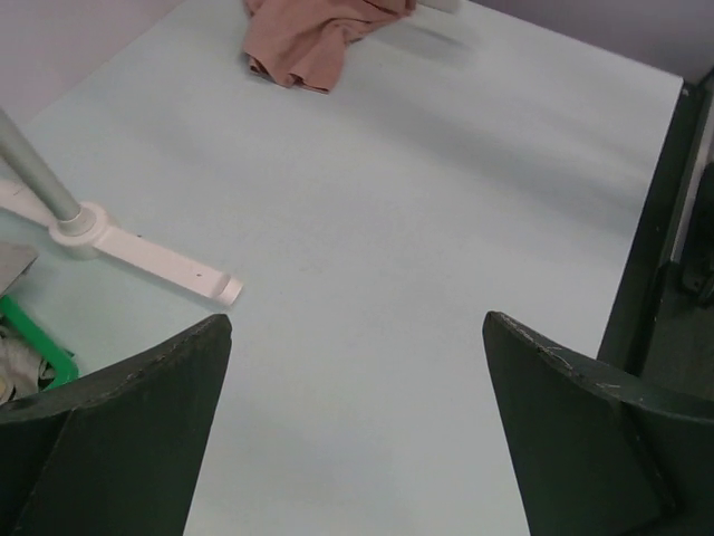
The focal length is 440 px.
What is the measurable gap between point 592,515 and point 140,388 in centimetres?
9.2

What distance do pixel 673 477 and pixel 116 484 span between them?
0.302ft

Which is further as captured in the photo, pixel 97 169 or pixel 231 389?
pixel 97 169

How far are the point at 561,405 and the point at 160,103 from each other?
23.56 inches

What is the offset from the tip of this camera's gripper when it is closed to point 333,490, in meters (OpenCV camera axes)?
(-0.021, 0.164, 0.211)

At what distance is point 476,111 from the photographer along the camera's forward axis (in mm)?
566

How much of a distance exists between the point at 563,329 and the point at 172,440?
0.414m

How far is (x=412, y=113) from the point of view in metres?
0.559

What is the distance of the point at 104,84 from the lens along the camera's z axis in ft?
1.843

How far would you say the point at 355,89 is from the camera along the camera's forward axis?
1.884 feet

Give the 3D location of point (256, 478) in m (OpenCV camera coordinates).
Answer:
(-0.088, 0.173, 0.362)

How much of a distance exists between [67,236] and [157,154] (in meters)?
0.143

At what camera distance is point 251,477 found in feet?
1.188

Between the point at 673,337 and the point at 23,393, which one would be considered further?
the point at 673,337

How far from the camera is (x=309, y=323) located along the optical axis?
426mm

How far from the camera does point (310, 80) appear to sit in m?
0.565

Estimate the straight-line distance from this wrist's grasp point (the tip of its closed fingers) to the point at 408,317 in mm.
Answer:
288

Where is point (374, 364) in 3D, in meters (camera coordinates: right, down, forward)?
(0.013, 0.087, 0.409)

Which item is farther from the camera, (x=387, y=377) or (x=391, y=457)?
(x=387, y=377)

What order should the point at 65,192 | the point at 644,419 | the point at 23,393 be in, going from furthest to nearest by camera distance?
the point at 65,192 → the point at 23,393 → the point at 644,419

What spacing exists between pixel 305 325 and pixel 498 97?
1.320 ft

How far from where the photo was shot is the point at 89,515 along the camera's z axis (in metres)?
0.074

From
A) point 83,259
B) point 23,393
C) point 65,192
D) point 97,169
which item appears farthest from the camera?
point 97,169

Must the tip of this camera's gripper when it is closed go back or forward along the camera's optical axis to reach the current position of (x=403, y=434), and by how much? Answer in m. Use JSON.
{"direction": "forward", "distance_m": 0.233}

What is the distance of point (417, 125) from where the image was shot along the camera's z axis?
1.804 feet

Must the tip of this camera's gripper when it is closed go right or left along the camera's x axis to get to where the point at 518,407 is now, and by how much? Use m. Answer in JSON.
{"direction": "right", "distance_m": 0.045}

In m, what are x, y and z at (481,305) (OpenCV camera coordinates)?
(0.122, 0.034, 0.441)
